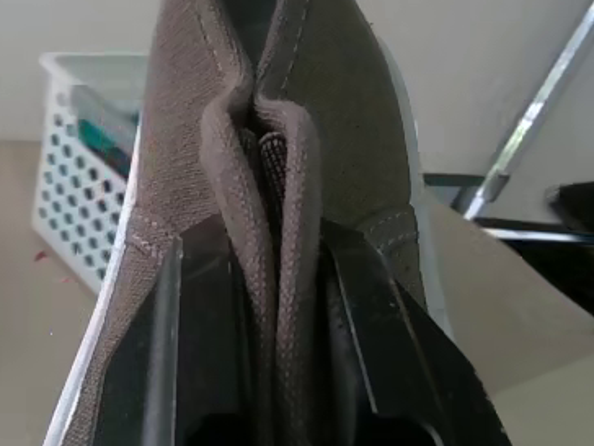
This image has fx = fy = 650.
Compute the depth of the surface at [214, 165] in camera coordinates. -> 8.8 cm.
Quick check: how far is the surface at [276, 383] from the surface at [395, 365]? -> I'd say 1.4 cm.
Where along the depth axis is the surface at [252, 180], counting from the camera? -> 8.5 cm, roughly.
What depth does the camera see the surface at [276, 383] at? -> Looks like 7.1 cm.
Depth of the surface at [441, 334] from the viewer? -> It's 7.0 cm away.
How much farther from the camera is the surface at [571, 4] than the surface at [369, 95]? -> Depth difference is 78.1 cm.
